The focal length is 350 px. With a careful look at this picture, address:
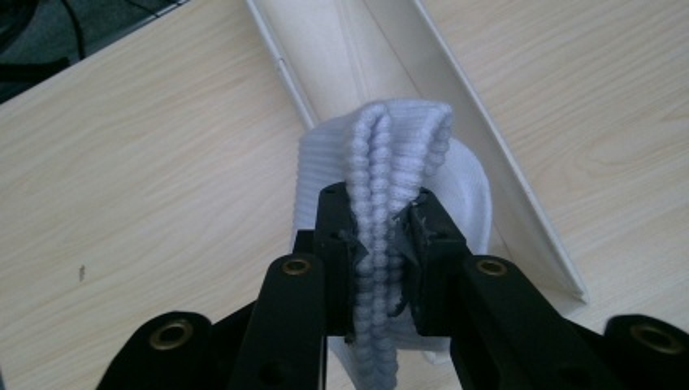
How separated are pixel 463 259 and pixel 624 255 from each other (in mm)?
302

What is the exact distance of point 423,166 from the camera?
0.343ft

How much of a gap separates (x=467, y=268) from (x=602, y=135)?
318mm

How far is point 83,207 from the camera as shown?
1.178 ft

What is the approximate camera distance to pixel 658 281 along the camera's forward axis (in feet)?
0.945

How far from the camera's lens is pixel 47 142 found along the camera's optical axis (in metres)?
0.376

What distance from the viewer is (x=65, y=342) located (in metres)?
0.341

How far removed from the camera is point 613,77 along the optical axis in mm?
314

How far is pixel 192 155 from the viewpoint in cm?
35.2

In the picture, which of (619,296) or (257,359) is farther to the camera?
(619,296)

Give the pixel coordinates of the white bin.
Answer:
[454, 90]

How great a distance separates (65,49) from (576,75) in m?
1.450

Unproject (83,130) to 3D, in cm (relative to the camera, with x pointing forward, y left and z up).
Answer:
(37.2, 27.8, 6.9)

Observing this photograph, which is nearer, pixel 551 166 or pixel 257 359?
pixel 257 359

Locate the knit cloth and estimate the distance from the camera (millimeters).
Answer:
(390, 161), 104 millimeters

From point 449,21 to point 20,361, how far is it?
20.97 inches

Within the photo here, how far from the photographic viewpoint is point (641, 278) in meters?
0.290

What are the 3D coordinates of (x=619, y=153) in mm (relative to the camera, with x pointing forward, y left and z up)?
(305, -240, 36)

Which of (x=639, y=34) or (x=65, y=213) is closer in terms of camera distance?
(x=639, y=34)
